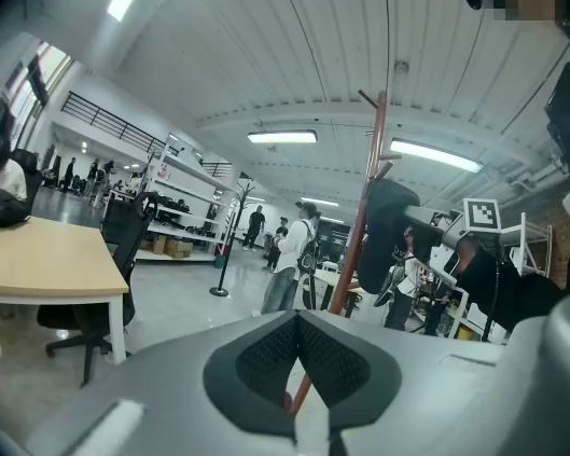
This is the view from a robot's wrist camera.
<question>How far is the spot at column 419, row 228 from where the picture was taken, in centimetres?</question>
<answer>26.2</answer>
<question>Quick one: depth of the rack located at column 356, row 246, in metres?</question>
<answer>0.402</answer>
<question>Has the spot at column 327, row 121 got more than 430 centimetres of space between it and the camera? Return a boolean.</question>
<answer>false</answer>
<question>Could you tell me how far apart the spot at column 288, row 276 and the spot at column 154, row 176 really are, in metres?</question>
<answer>2.482</answer>
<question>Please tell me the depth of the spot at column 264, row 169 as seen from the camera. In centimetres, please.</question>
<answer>469.8</answer>
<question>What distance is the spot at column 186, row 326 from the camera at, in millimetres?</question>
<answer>1374</answer>
